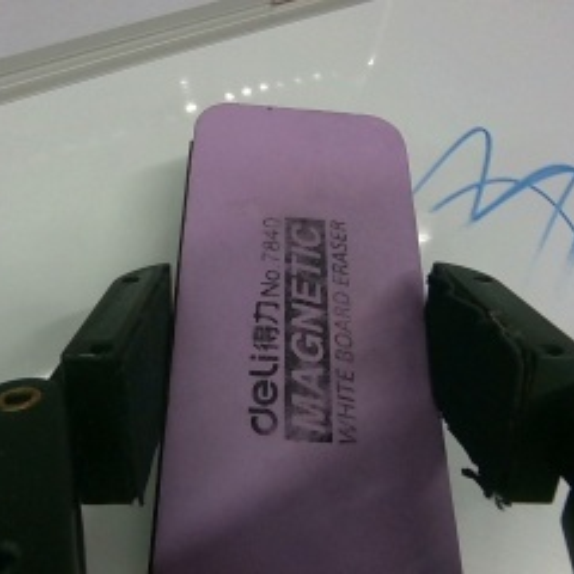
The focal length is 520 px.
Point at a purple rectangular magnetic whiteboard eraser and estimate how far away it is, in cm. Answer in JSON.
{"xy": [304, 477], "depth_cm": 7.8}
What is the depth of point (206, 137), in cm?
10.5
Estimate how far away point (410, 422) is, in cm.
8.3
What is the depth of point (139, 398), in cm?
7.5
